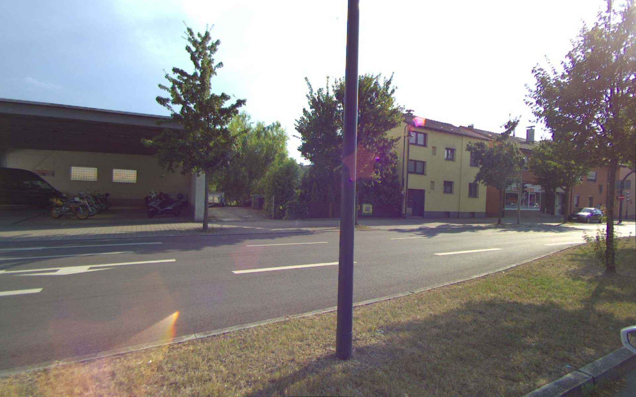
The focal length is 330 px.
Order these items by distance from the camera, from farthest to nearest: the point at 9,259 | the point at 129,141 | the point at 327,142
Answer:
the point at 129,141 → the point at 327,142 → the point at 9,259

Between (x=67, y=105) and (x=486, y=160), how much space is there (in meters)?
24.6

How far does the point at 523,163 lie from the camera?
3052cm

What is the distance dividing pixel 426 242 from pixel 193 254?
303 inches

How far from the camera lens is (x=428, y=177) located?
26945 mm

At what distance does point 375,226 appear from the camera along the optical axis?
57.8 feet

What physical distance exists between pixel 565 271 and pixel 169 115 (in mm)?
14222

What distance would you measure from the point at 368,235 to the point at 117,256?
8.66 metres

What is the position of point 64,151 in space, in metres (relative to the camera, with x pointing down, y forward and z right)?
(-4.41, 30.11, -23.59)

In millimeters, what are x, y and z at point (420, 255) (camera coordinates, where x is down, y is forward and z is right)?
(1415, 8761, 2685)

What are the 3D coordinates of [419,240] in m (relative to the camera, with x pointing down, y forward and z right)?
(1.39, 11.98, 3.63)

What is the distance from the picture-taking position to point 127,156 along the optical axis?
106 feet

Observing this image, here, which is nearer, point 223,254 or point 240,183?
point 223,254

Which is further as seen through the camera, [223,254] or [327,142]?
[327,142]

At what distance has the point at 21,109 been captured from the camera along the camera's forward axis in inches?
540

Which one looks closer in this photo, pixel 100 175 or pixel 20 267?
pixel 20 267

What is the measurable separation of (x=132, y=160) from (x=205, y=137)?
2344 centimetres

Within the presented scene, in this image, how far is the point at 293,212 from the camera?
2094cm

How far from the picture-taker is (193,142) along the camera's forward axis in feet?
43.8

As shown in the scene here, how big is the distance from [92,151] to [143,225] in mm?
22505

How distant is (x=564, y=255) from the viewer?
8.49m

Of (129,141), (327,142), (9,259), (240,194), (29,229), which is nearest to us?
(9,259)

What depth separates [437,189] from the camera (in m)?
27.6
